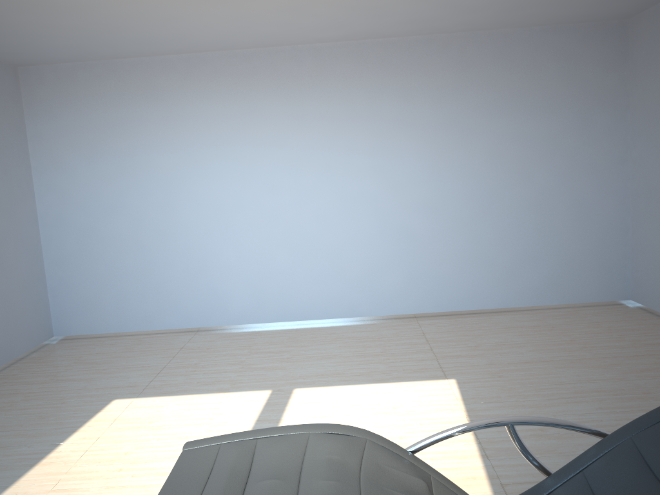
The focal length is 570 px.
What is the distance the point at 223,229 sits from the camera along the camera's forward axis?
20.1ft

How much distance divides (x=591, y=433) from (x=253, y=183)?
457cm

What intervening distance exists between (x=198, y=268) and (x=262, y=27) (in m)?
2.58

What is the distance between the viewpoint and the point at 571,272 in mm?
6105

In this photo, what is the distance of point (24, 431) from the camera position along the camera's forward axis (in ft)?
12.8

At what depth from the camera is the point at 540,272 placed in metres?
6.11

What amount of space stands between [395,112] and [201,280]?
108 inches

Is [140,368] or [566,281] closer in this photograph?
[140,368]

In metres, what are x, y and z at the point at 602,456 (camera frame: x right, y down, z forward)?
(0.93, 0.71, 1.95)

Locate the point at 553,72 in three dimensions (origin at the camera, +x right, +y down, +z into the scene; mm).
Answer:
(2293, -1791, 5851)

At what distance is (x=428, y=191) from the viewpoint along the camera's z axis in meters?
6.03

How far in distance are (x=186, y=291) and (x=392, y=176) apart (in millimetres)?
2539

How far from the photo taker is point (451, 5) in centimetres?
483

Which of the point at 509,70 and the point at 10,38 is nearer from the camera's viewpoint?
the point at 10,38

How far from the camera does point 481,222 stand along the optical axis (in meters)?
6.06

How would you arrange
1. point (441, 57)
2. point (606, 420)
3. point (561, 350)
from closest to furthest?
point (606, 420) → point (561, 350) → point (441, 57)

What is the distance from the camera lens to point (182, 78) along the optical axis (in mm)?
5938

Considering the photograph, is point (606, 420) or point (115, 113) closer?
point (606, 420)

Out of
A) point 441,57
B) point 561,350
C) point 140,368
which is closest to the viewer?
point 561,350

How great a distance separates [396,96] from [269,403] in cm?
342

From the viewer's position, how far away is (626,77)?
230 inches

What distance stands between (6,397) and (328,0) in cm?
407

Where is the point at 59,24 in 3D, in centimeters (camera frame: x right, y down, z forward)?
(-217, -179, 459)
